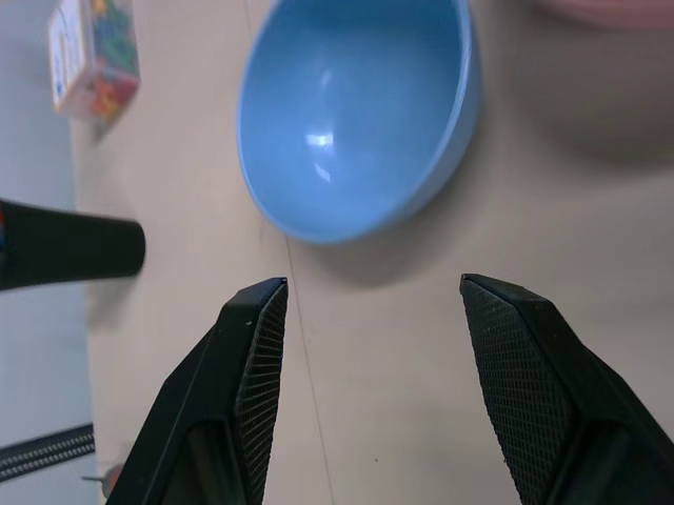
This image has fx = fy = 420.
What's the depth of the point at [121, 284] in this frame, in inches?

20.3 inches

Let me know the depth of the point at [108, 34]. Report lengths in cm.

47.4 centimeters

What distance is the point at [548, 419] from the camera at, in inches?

2.5 inches

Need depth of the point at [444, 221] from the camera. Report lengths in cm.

21.4 centimeters

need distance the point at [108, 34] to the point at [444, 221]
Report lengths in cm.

47.6 centimeters

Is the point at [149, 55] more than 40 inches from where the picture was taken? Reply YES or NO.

NO

